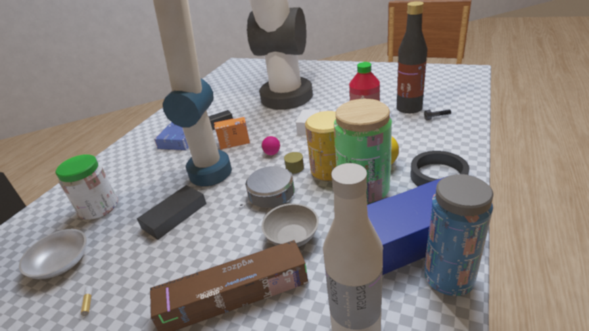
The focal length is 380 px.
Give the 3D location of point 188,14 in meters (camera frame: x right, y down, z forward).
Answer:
(-0.161, -0.230, 0.584)

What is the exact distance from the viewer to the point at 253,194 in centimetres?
65.0

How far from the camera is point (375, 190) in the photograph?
2.048 feet

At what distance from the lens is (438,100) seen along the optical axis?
0.908 m

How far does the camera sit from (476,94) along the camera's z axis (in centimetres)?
91.2

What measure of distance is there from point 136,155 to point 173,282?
0.451 meters

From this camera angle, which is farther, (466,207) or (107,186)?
(107,186)

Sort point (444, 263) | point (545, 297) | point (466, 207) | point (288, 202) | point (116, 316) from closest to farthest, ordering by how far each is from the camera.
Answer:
point (466, 207) < point (444, 263) < point (116, 316) < point (288, 202) < point (545, 297)

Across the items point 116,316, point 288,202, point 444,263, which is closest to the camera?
point 444,263

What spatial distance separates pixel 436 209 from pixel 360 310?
0.139m

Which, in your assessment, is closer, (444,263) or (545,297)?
(444,263)

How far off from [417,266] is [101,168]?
54.9 cm

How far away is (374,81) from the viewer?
2.598 feet

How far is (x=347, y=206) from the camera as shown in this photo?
338 mm

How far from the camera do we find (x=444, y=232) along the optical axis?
1.404ft

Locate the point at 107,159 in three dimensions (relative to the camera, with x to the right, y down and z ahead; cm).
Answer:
(-42.2, -1.4, 86.7)

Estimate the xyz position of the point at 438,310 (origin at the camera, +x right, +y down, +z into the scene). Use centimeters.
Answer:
(17.6, 17.8, 46.9)

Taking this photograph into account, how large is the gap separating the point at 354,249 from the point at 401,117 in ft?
1.866

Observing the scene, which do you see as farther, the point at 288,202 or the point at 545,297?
the point at 545,297

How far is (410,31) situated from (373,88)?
0.138m

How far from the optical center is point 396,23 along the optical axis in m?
2.160

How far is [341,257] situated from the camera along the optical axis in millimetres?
364

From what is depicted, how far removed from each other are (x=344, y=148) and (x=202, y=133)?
26.3 cm
